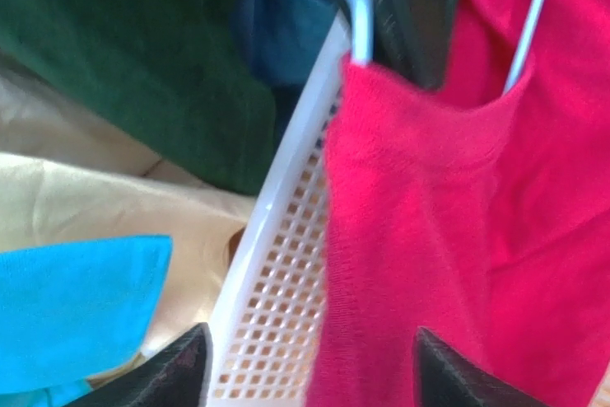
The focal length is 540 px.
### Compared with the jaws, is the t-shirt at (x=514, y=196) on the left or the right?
right

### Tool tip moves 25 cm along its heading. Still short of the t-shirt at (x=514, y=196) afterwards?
no

